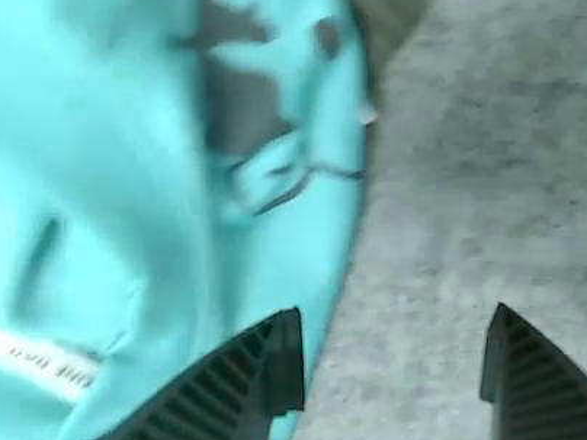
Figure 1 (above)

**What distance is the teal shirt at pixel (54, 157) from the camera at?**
122 millimetres

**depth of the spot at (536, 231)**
177 millimetres

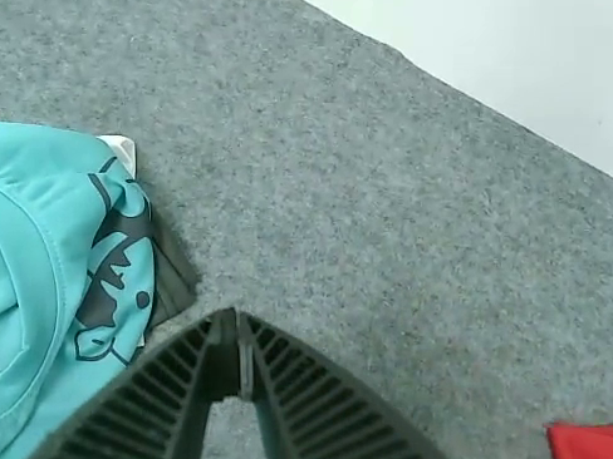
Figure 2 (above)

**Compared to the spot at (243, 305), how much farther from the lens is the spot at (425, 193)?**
76 millimetres

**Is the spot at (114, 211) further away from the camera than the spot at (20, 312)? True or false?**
True

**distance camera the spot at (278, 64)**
453 millimetres

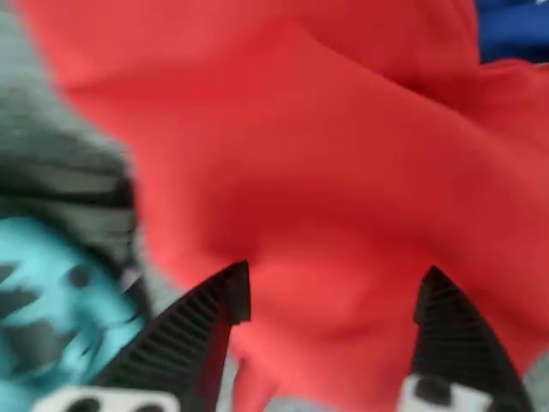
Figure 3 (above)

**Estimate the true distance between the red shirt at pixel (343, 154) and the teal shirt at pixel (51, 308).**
135 millimetres

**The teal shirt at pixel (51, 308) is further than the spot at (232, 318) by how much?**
40 millimetres

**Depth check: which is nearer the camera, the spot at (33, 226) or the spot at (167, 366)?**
The spot at (167, 366)

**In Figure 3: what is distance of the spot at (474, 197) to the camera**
152 millimetres

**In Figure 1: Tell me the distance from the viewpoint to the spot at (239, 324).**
169 millimetres

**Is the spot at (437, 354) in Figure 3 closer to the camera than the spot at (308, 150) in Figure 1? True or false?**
True

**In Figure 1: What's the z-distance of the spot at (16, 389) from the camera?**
147 millimetres

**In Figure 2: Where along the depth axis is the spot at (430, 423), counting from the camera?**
363 millimetres

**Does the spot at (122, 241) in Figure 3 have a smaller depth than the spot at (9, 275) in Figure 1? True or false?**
False

